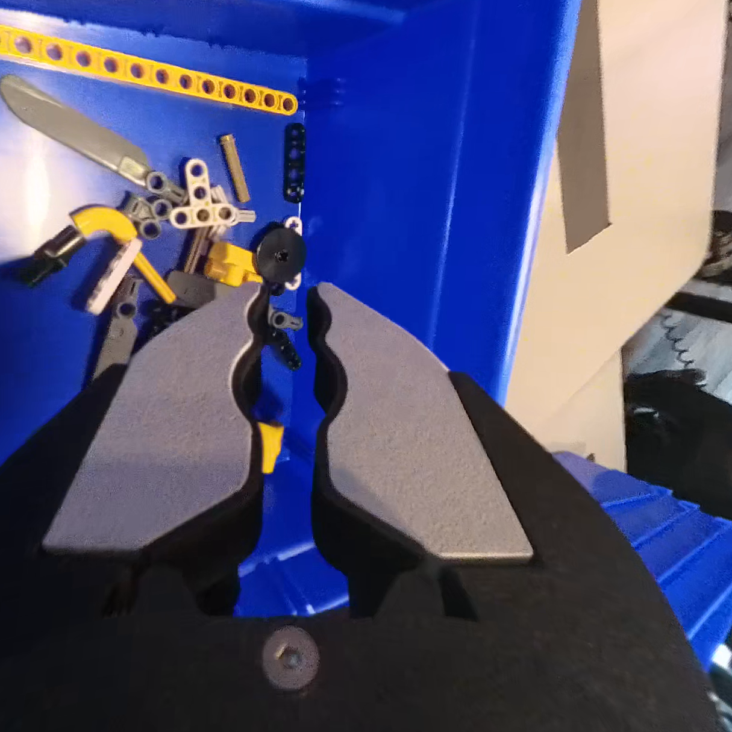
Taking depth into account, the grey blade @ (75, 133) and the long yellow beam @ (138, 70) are 3.0 cm apart.
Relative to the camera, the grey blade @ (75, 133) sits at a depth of 13.3 cm.
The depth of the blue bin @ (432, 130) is 14.8 cm.
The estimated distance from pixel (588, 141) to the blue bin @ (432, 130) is 21.6 cm.
